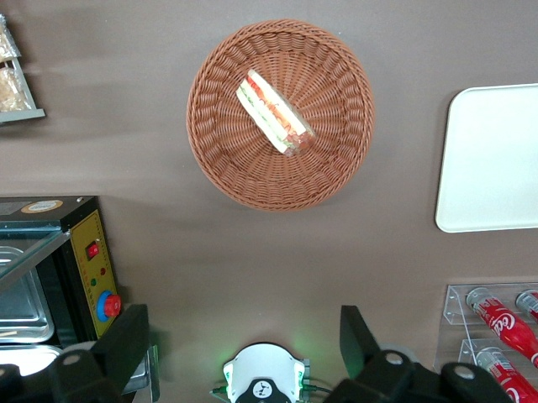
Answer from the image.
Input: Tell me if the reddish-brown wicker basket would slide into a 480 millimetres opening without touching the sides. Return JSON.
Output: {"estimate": true}
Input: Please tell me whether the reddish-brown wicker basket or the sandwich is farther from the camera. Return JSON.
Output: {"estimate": "reddish-brown wicker basket"}
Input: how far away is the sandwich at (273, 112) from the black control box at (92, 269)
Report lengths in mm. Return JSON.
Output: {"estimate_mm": 422}
